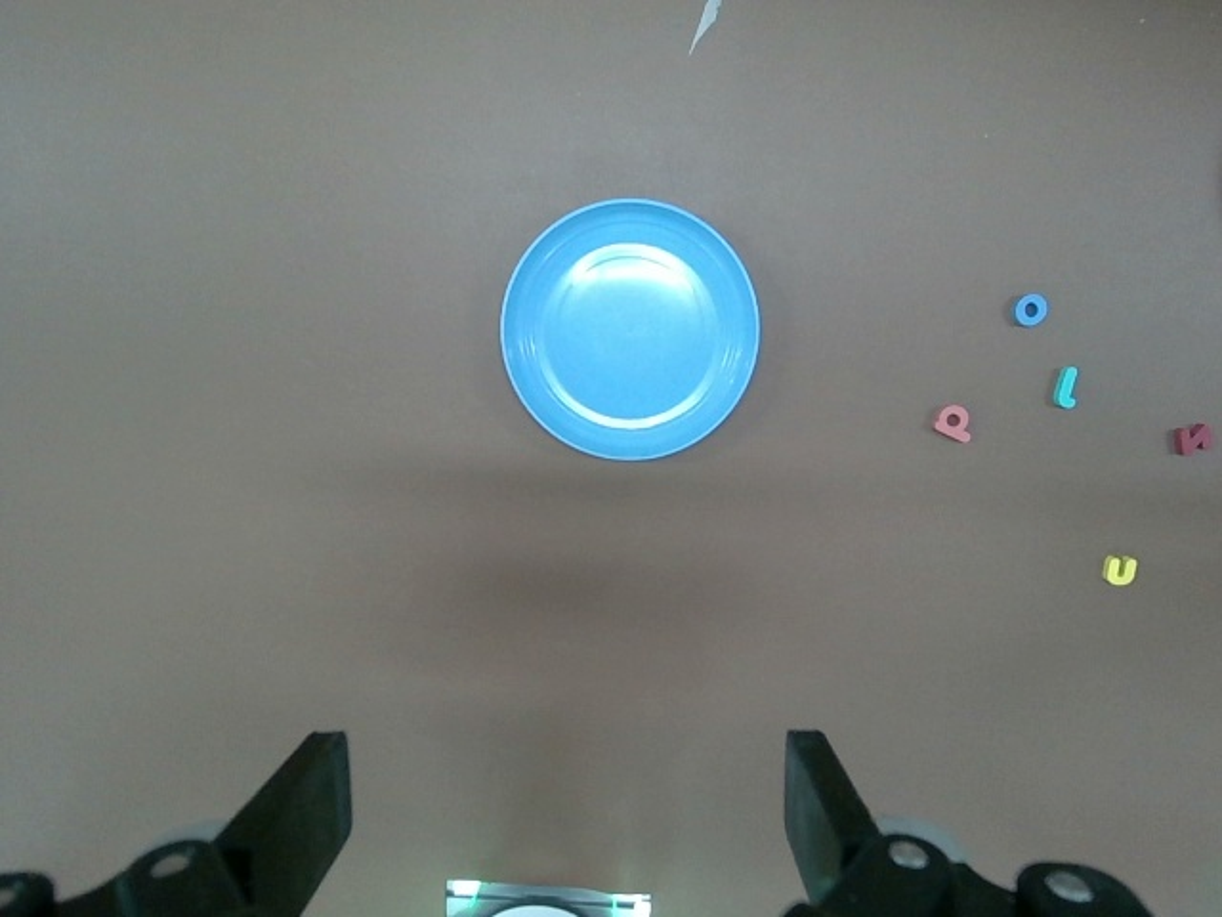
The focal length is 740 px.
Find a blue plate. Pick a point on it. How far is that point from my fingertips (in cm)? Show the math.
Where the fingertips would meet: pixel (570, 746), depth ≈ 16.4 cm
Blue plate: pixel (631, 316), depth ≈ 57.9 cm
Ahead = object depth - fingertip depth = 57.9 - 16.4 = 41.5 cm
Right of the fingertips ≈ 2.1 cm
Down from the fingertips ≈ -18.0 cm
Straight-line distance = √(ahead² + right² + down²) = √(41.5² + 2.1² + (-18.0)²) = 45.3 cm
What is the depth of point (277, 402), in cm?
59.7
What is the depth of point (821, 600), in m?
0.636
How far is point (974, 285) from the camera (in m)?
0.583
